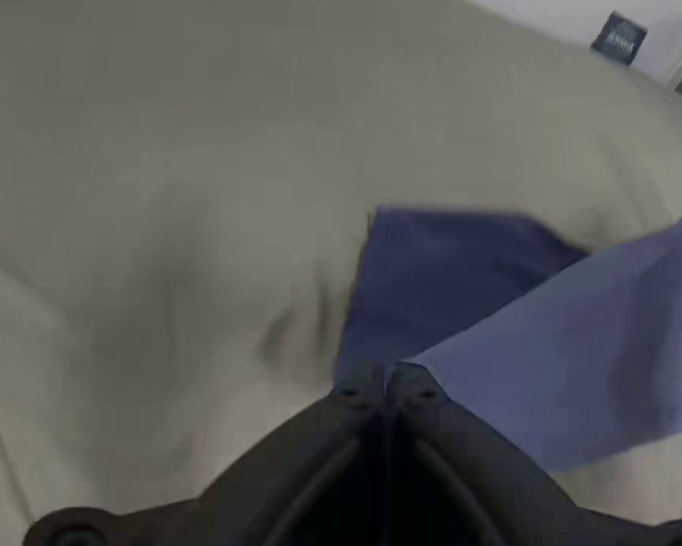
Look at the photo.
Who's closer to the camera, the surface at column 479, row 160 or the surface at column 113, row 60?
the surface at column 113, row 60
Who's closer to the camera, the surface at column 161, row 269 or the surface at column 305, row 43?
the surface at column 161, row 269
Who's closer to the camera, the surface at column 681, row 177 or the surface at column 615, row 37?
the surface at column 681, row 177
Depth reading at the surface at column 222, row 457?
11.4 inches
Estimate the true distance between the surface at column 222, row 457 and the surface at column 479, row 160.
17.6 inches
